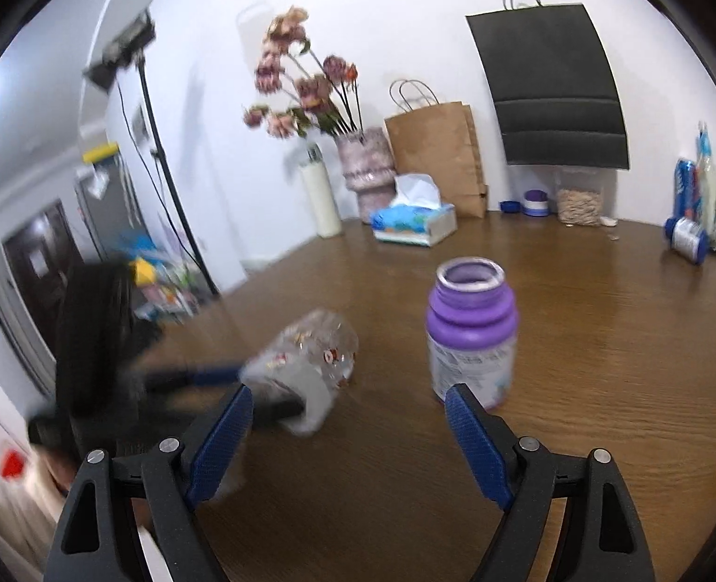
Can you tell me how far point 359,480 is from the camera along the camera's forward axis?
0.16m

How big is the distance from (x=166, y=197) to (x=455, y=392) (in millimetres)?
2112

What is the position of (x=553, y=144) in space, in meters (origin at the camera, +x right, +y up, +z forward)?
(0.344, 0.262, 0.370)

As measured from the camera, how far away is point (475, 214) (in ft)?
1.89

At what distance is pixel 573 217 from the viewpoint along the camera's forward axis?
431mm

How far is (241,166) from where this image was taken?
3.363 feet

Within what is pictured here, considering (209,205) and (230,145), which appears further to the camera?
(209,205)

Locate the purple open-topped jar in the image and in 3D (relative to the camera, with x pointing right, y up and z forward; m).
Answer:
(470, 335), at (0.065, -0.025, 0.155)

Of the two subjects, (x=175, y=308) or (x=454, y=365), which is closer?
(x=454, y=365)

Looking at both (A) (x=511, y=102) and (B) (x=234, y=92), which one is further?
(B) (x=234, y=92)

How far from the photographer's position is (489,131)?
0.52 m

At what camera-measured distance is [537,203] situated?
50.6 centimetres

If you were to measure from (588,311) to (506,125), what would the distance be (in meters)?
0.37

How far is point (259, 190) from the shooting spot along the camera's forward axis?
1.04 meters

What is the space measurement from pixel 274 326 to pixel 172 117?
5.017ft

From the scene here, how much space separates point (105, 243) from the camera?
1781 mm

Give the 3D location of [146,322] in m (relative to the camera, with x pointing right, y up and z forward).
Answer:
(-0.836, -0.115, 0.907)

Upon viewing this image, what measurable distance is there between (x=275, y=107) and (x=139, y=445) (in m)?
0.99
